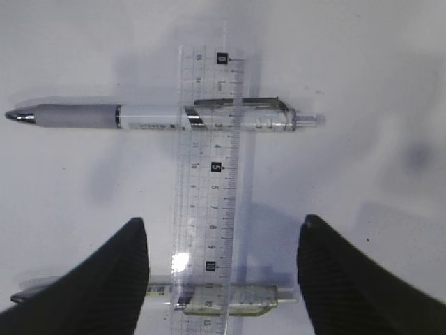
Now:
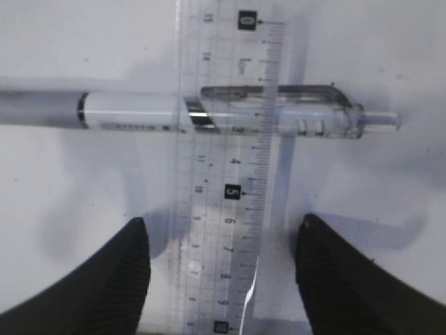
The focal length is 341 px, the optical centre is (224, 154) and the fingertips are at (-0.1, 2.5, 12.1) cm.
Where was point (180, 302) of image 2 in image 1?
[181, 248]
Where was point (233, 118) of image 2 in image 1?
[215, 119]
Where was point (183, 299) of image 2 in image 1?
[184, 246]
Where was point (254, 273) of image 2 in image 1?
[232, 224]
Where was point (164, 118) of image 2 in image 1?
[171, 120]
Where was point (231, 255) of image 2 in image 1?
[216, 211]
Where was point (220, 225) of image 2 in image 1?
[208, 190]
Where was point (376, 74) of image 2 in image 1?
[303, 90]
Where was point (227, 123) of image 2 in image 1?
[211, 122]
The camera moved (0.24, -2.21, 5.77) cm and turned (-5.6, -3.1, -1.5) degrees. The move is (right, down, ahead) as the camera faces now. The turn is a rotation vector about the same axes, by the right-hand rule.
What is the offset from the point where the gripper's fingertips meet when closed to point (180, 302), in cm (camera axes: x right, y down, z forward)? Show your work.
Same point in image 1: (181, 248)
Lens distortion: small
With the camera's turn undone = (181, 248) rotated by (5.6, 3.1, 1.5) degrees = (198, 212)
Disparity in y = 212 - 302 = -90 px
Pixels from centre = 212 - 154 = 58 px
Depth = (focal length * move down - pixels from centre * move ahead) / disparity = (341 * (-2.21) - 58 * 5.77) / (-90) = (-753.61 - 334.66) / (-90) = -1088.27 / (-90) = 12.1 cm
Right of the camera = (x - centre x) * depth / focal length = (180 - 224) * 12.1 / 341 = -1.6 cm
Down from the camera = (y - centre y) * depth / focal length = (302 - 154) * 12.1 / 341 = 5.3 cm
From the fingertips = (right, down, depth) - fingertips = (-1.6, 5.3, 12.1) - (-0.1, 2.5, 12.1) = (-1.5, 2.8, 0.0) cm
Between the fingers? no
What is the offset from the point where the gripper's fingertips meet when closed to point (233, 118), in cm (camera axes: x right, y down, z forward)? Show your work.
Same point in image 1: (215, 119)
Lens distortion: small
With the camera's turn undone = (215, 119) rotated by (5.6, 3.1, 1.5) degrees = (235, 85)
Disparity in y = 85 - 118 = -33 px
Pixels from centre = 85 - 154 = -69 px
Depth = (focal length * move down - pixels from centre * move ahead) / disparity = (341 * (-2.21) - (-69) * 5.77) / (-33) = (-753.61 - (-398.13)) / (-33) = -355.48 / (-33) = 10.8 cm
Right of the camera = (x - centre x) * depth / focal length = (233 - 224) * 10.8 / 341 = 0.3 cm
Down from the camera = (y - centre y) * depth / focal length = (118 - 154) * 10.8 / 341 = -1.1 cm
From the fingertips = (right, down, depth) - fingertips = (0.3, -1.1, 10.8) - (-0.1, 2.5, 12.1) = (0.4, -3.6, -1.3) cm
Between the fingers? no
